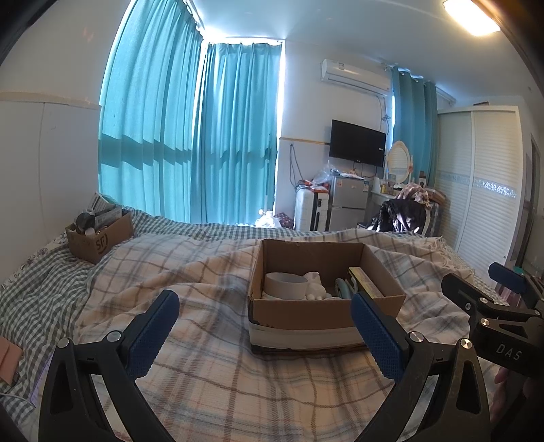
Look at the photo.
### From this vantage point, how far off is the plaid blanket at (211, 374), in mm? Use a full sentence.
In this image, the depth of the plaid blanket at (211, 374) is roughly 176 mm.

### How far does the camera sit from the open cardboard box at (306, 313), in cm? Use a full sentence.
The open cardboard box at (306, 313) is at a depth of 23.7 cm.

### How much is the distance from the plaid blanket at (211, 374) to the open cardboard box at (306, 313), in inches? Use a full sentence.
The estimated distance from the open cardboard box at (306, 313) to the plaid blanket at (211, 374) is 5.2 in.

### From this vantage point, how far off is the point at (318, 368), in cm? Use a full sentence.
The estimated depth of the point at (318, 368) from the camera is 24.4 cm.

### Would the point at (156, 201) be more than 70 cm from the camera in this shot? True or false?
True

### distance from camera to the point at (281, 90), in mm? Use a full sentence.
Looking through the camera, the point at (281, 90) is about 1988 mm away.

